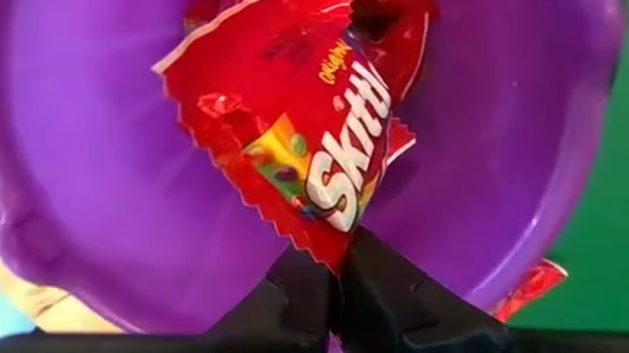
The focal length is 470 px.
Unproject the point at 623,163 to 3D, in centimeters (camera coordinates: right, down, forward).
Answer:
(17.0, -0.7, 26.3)

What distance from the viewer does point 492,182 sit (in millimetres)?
147

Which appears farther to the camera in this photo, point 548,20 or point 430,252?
point 430,252

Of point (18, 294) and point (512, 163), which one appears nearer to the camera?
point (512, 163)

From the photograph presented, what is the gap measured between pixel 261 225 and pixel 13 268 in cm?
9.2

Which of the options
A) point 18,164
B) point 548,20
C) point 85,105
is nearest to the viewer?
point 548,20

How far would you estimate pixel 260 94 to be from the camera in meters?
0.093

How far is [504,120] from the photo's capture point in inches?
5.62

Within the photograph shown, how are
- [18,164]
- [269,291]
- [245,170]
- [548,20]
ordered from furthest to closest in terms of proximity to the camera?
1. [18,164]
2. [548,20]
3. [245,170]
4. [269,291]

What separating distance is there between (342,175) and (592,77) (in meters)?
0.065

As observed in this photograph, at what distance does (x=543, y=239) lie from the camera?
0.131 metres

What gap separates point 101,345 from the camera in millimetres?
35

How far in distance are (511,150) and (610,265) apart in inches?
7.98

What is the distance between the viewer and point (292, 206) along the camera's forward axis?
8.9 cm

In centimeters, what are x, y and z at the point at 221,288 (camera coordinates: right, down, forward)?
(-3.4, 4.1, 17.0)

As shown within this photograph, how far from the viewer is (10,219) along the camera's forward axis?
0.129 m

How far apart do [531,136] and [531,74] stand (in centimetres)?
1.7

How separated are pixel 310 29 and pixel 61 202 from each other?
0.321ft

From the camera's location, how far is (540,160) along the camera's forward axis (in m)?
0.129

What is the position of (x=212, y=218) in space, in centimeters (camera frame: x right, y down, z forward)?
(-4.2, 1.7, 19.2)

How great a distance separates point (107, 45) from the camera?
16.2 cm

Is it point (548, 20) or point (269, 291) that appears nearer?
point (269, 291)

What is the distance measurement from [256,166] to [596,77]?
0.081 m
